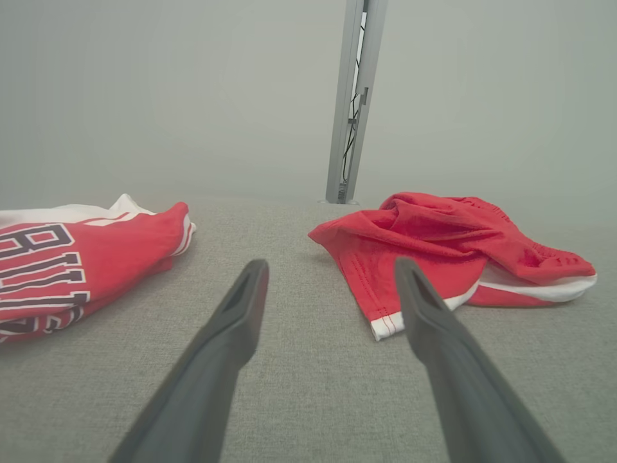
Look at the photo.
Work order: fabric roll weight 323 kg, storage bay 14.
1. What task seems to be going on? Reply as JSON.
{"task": "handling garments, possibly to fold or sort them"}
2. Less than 67 cm between the lens and point [419, 251]? Answer yes or no.
yes
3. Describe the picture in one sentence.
Two dark gripper fingers reach over a grey fabric-like surface with two crumpled red and white garments on it, and a metal post stands behind against a pale wall.
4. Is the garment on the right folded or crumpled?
Crumpled
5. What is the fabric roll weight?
323 kg
